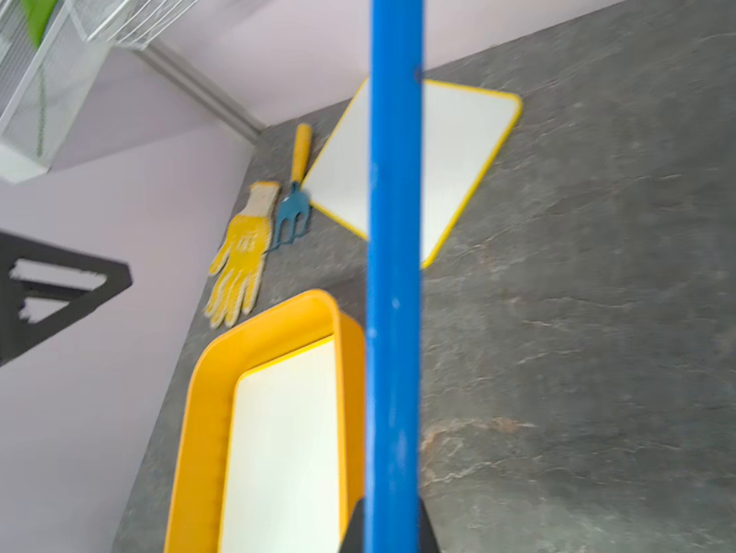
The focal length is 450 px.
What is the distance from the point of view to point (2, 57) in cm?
57.4

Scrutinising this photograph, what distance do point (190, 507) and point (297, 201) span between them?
0.395m

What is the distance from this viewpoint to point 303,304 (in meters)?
0.468

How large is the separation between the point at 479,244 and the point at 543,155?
0.101m

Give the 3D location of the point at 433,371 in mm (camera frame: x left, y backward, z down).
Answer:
(-63, -428, 84)

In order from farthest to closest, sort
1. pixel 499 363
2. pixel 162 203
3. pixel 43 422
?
1. pixel 162 203
2. pixel 43 422
3. pixel 499 363

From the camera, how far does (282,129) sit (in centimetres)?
79.8

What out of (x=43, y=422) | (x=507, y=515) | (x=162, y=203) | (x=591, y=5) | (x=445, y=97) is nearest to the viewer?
(x=507, y=515)

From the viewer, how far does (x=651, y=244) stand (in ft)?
1.137

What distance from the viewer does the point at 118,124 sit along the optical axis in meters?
0.700

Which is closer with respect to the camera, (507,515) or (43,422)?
(507,515)

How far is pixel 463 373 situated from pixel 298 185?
39.9cm

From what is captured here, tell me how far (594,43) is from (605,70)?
0.123 ft

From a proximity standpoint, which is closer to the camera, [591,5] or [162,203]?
[591,5]

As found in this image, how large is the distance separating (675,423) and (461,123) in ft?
1.166

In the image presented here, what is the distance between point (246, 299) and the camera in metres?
0.666

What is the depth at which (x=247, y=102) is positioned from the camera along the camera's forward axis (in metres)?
0.812

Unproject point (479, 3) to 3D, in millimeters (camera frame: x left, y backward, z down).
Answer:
(-128, -504, -289)

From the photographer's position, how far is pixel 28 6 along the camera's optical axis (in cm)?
57.4

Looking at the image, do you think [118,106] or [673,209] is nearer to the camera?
[673,209]

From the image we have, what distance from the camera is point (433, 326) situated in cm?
44.6

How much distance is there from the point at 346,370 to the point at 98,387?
0.480 m

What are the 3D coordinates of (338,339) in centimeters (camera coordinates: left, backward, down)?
(2.7, -42.2, 5.5)
